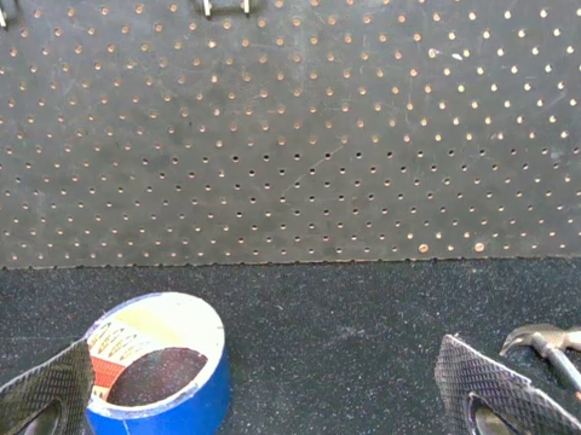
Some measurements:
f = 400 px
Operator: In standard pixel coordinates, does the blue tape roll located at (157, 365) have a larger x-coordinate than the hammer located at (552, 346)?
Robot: no
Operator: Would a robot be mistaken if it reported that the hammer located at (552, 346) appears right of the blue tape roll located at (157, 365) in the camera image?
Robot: no
